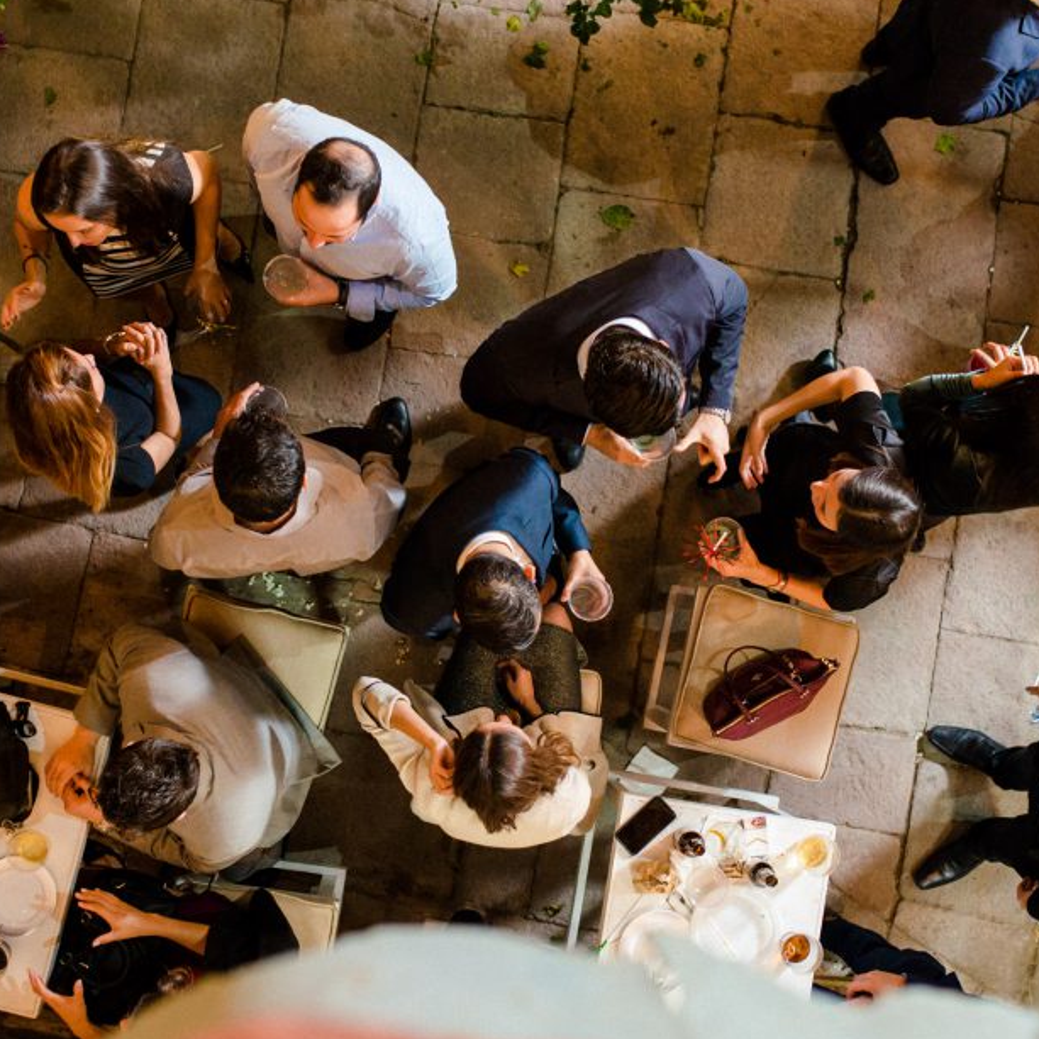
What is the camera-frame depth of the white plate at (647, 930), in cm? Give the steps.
Edges: (615, 950), (686, 917)
Physical size across the view ≈ 25.7 cm
Size in the image = √((686 − 615)² + (950 − 917)²) = 78 px
Focal length ≈ 990 px
Distance from the camera = focal length × physical size ÷ size in the image = 990 × 25.7 ÷ 78 = 326.2 cm
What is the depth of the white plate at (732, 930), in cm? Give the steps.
Edges: (691, 925), (772, 925)
Physical size across the view ≈ 26.8 cm
Size in the image = 772 − 691 = 81 px
Distance from the camera = focal length × physical size ÷ size in the image = 990 × 26.8 ÷ 81 = 327.6 cm
